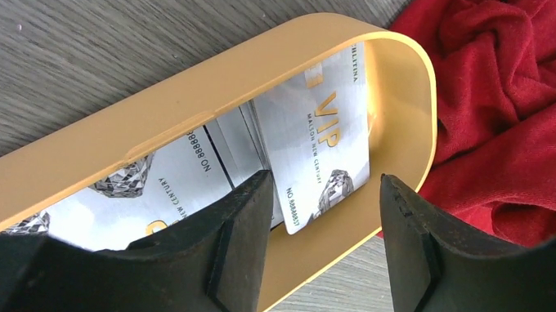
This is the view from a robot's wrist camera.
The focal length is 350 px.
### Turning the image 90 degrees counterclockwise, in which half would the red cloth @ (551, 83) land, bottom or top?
top

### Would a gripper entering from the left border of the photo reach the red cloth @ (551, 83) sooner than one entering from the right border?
no

